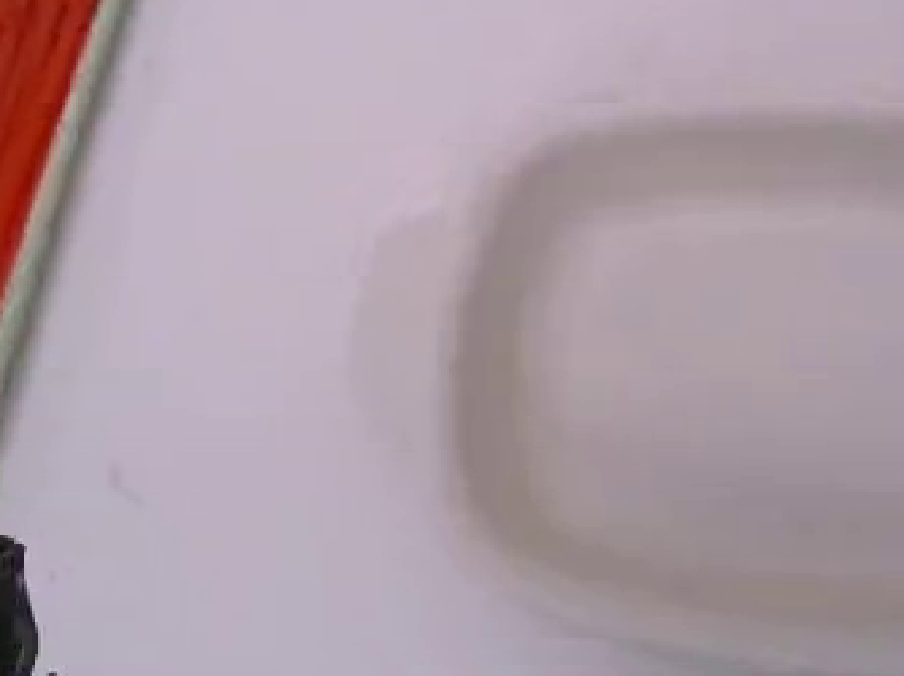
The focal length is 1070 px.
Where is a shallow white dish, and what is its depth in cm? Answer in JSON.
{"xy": [797, 385], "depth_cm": 30.1}
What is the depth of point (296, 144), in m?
0.364
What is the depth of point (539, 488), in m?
0.301
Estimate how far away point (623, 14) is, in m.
0.362
